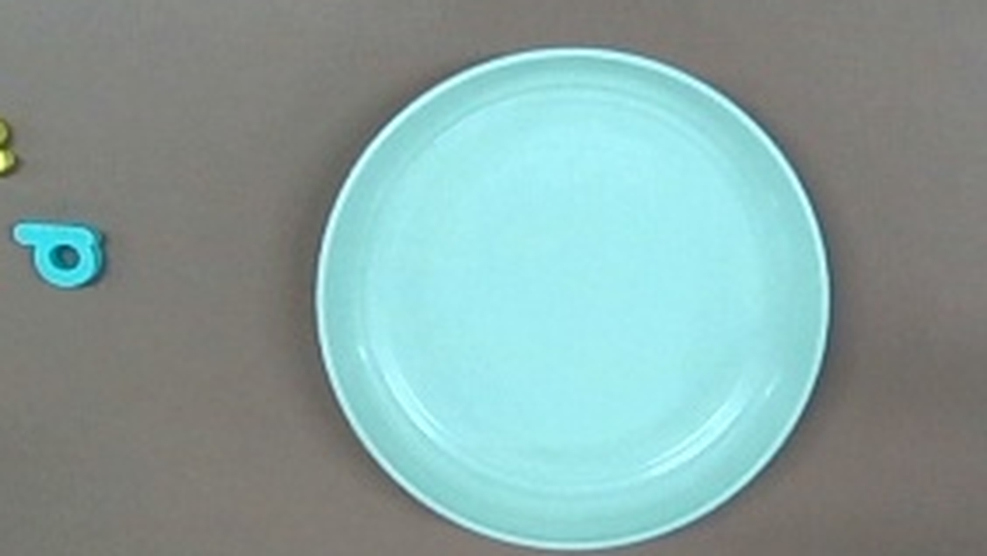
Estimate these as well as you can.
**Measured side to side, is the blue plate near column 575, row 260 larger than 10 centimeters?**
yep

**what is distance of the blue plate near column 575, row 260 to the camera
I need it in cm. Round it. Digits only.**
54

